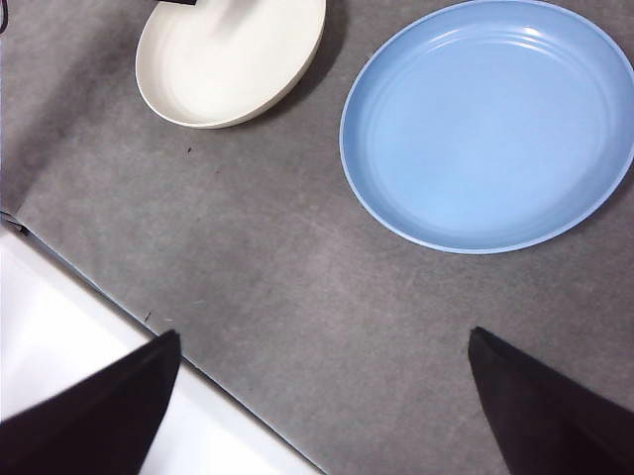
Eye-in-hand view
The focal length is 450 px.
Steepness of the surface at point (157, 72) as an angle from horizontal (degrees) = 34
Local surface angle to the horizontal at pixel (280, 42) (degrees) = 4
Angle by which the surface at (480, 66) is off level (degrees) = 0
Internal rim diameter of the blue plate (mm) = 190
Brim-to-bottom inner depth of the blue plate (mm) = 19
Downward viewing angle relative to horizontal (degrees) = 64
